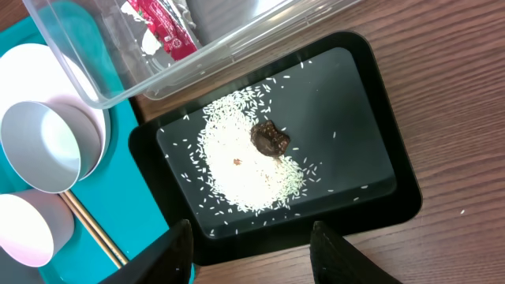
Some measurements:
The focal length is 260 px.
The depth of the black tray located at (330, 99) is 26.4 centimetres.
The depth of the plate located at (35, 81) is 34.7 centimetres.
The depth of the wooden chopstick located at (67, 200) is 38.8 centimetres.
For the fingers to line up with the wooden chopstick located at (67, 200), the hand should shift 28.2 centimetres to the left.
